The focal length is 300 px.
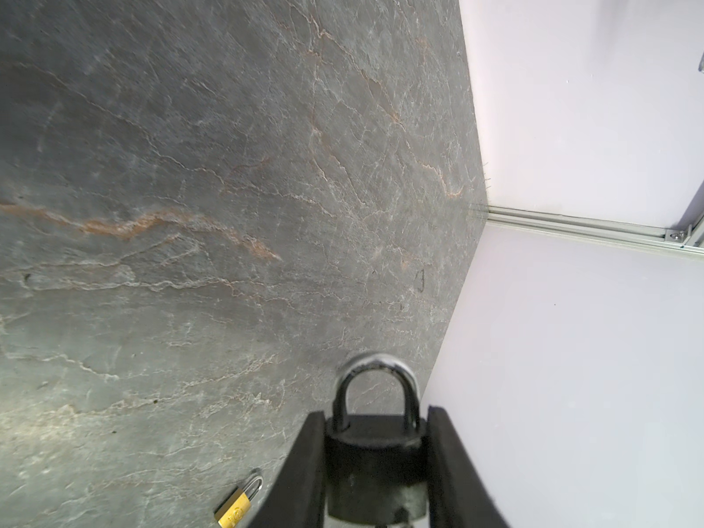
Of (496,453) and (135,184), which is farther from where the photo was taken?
(496,453)

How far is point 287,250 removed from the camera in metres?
0.25

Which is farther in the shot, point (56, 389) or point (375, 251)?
point (375, 251)

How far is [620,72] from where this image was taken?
39.7 cm

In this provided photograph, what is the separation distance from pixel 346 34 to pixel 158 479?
0.34 meters

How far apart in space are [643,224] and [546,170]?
234 millimetres

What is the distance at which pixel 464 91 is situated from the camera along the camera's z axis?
1.509 ft

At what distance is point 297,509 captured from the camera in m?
0.06

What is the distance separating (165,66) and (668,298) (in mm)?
830

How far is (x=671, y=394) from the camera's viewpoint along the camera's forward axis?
19.33 inches

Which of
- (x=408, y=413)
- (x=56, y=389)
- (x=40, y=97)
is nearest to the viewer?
(x=408, y=413)

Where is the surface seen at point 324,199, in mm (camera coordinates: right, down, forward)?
(-24, -55, 273)

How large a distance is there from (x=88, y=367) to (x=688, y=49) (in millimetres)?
664

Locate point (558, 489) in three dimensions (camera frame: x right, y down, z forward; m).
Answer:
(0.367, 0.374, 0.508)

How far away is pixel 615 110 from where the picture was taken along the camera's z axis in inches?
17.34

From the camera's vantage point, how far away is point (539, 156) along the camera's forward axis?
1.878ft

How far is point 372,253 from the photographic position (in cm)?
35.5
